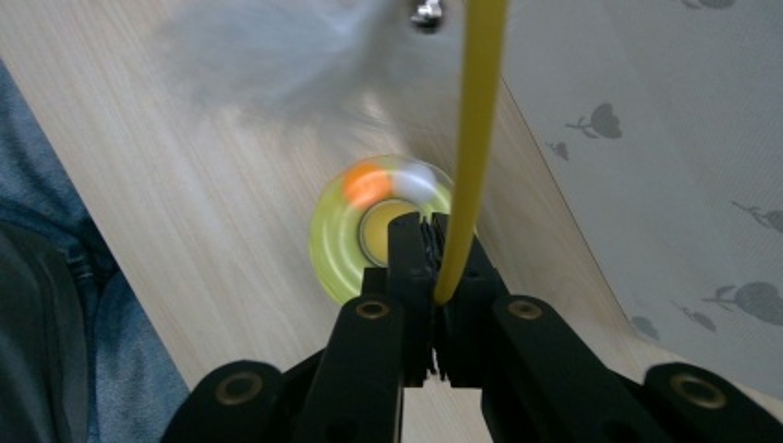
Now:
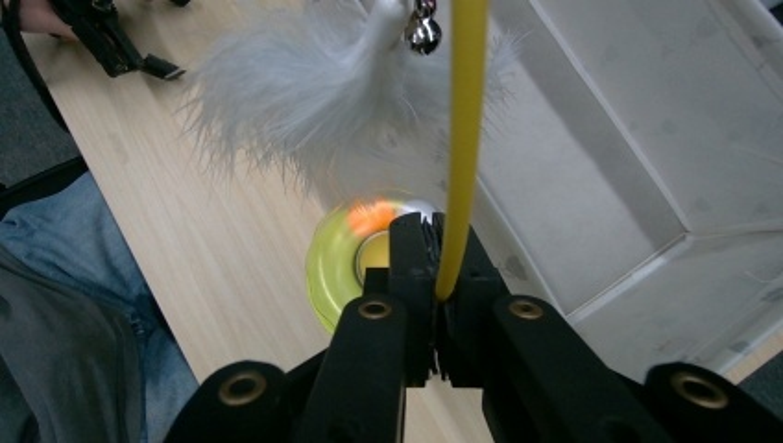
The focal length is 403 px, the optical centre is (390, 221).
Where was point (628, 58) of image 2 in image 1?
out of view
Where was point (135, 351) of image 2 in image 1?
[77, 305]
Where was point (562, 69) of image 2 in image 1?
out of view
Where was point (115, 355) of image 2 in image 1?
[39, 313]
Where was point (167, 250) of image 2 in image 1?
[113, 149]
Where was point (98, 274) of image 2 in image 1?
[12, 185]
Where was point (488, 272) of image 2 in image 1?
on the gripper
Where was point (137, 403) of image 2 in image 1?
[82, 382]
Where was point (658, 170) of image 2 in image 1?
out of view
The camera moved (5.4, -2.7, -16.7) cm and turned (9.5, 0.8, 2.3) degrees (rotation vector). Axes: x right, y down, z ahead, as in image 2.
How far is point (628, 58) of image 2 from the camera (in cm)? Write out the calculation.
In image 1: out of view, so can't triangulate
Estimated depth ≈ 43.8 cm
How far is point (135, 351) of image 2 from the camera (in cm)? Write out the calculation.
In image 1: (77, 305)
Lens distortion: small
Without the rotation = (77, 305) rotated by (-9.5, -0.8, -2.3) degrees = (56, 393)
Shift in x = 56 - 135 = -79 px
Pixels from centre = 56 - 390 = -334 px
Depth = (focal length * move right - pixels from centre * move ahead) / shift = (403 * 5.4 - (-334) * (-16.7)) / (-79) = (2176.2 - 5577.8) / (-79) = -3401.6 / (-79) = 43.1 cm
